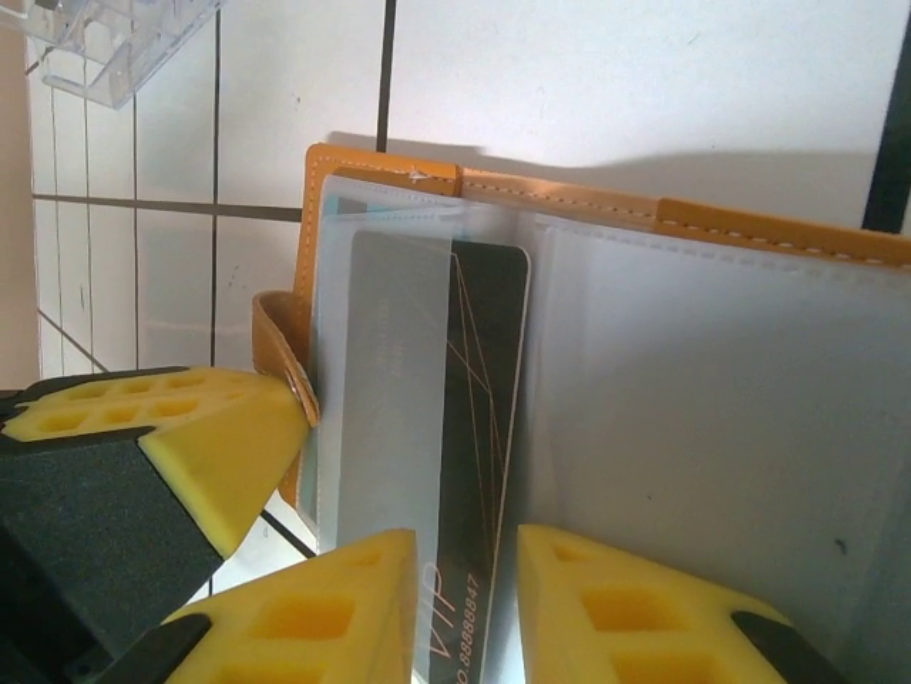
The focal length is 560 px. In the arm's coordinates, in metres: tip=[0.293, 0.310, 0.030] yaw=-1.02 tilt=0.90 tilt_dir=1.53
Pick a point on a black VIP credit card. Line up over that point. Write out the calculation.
Black VIP credit card: pixel (484, 399)
Where the gripper would land: (499, 543)
Gap right in the image ≈ -0.002 m
Gap up in the image ≈ 0.025 m
Image right, in the arm's axes = (cos(yaw), sin(yaw)) = (cos(-1.02), sin(-1.02)) = (0.523, -0.852)
Image up, in the arm's axes = (-sin(yaw), cos(yaw)) = (0.852, 0.523)
Move = gap right × image right + gap up × image up = -0.002 × (0.523, -0.852) + 0.025 × (0.852, 0.523) = (0.020, 0.015) m
Target = tip + move = (0.293, 0.310) + (0.020, 0.015) = (0.313, 0.325) m
Distance to move = √(0.020² + 0.015²) = 0.025 m
Lined up to begin with (within 0.02 m)? 0.025 ≥ 0.02, so no
